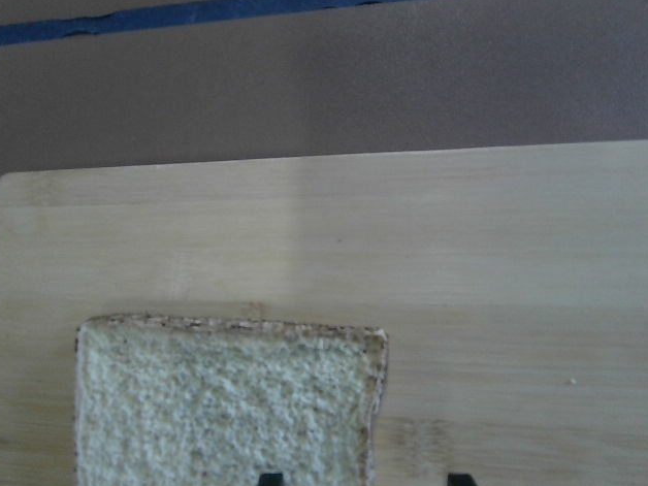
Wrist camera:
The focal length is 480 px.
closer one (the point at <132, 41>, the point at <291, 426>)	point at <291, 426>
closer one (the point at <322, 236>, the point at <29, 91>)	point at <322, 236>
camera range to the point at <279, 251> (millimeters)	179
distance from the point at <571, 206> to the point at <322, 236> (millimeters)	86
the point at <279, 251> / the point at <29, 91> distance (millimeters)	146
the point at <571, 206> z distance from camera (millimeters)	162
